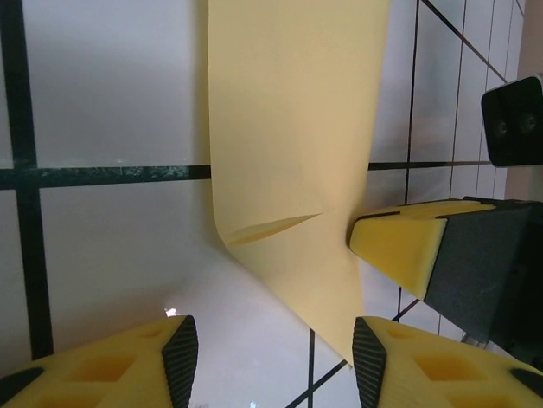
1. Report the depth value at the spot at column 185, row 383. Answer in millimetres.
86 millimetres.
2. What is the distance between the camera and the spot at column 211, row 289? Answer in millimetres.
106 millimetres.
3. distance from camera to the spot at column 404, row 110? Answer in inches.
7.9 inches.
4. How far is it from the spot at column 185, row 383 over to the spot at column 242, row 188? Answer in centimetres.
5.7 centimetres.
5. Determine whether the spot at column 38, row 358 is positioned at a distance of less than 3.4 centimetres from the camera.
Nope.
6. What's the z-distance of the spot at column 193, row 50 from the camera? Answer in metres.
0.093 metres.
